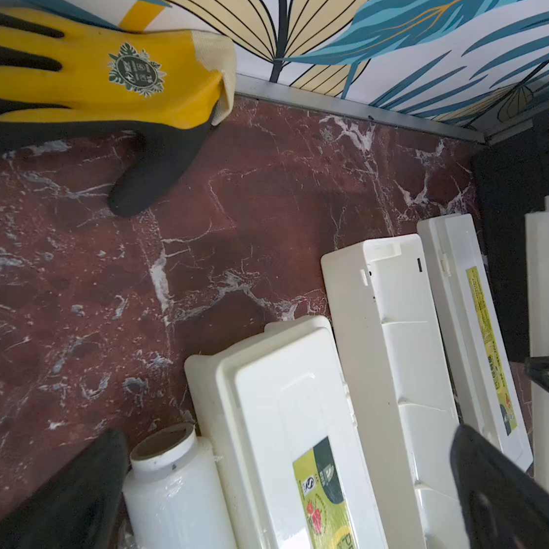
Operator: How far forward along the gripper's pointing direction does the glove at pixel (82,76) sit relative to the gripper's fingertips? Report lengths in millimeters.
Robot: About 193 mm.
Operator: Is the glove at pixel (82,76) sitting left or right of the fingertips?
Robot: Left, judging by the image.
